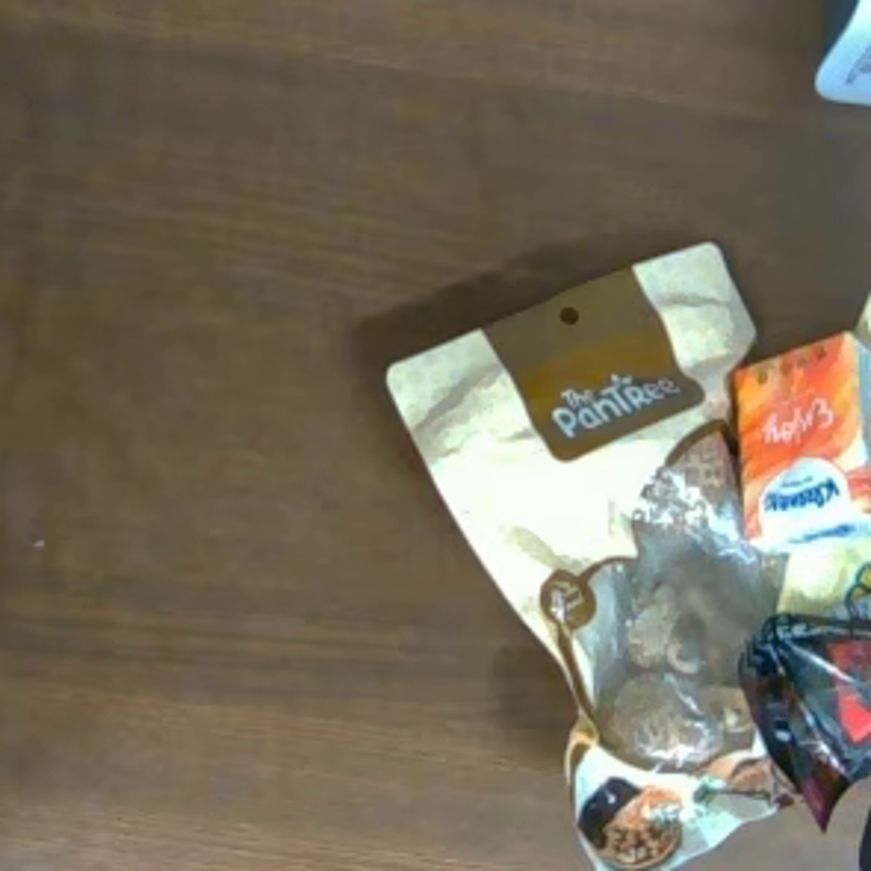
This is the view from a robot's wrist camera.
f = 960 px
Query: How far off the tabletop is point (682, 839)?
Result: 2.8 centimetres
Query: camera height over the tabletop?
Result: 39.8 centimetres
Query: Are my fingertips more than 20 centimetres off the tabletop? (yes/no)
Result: yes
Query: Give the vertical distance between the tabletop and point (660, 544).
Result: 2.9 centimetres
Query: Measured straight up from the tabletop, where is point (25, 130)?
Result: 0.0 centimetres
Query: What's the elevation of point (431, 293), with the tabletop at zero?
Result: 0.0 centimetres
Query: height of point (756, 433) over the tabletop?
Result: 3.7 centimetres
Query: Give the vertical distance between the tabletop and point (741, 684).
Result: 3.5 centimetres
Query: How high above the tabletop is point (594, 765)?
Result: 3.4 centimetres
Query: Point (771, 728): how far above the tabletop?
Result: 4.5 centimetres
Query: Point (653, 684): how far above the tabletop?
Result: 3.4 centimetres
